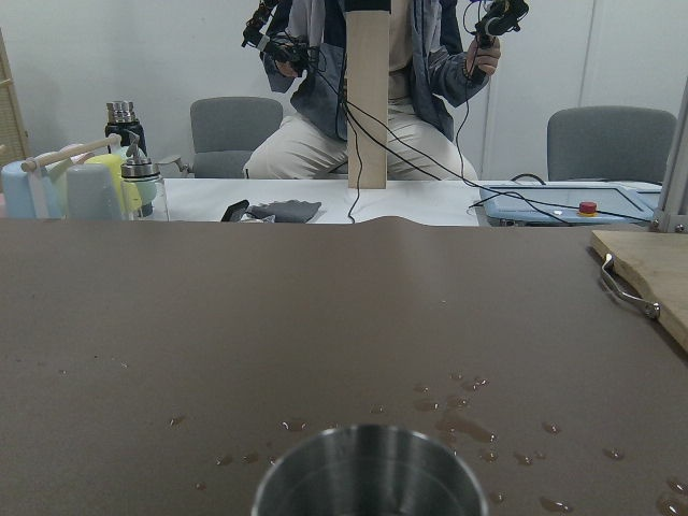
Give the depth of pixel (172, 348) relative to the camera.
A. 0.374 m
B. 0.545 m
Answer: A.
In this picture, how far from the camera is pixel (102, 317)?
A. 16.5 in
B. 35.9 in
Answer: A.
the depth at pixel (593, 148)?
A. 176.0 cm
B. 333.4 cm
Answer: A.
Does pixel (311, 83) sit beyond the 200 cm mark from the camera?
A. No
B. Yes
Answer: A.
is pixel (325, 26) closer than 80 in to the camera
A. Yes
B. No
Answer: A.
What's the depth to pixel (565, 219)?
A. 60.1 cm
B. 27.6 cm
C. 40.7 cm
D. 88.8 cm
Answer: D.
